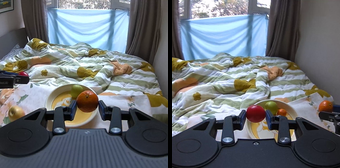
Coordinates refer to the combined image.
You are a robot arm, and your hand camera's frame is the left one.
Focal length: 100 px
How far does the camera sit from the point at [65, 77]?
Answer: about 77.8 cm
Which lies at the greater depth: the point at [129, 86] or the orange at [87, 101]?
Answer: the point at [129, 86]
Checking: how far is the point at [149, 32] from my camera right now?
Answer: about 90.5 cm
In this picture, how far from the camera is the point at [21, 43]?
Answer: about 125.6 cm
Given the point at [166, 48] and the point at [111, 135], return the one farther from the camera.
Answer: the point at [166, 48]
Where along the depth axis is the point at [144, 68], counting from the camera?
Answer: about 86.0 cm
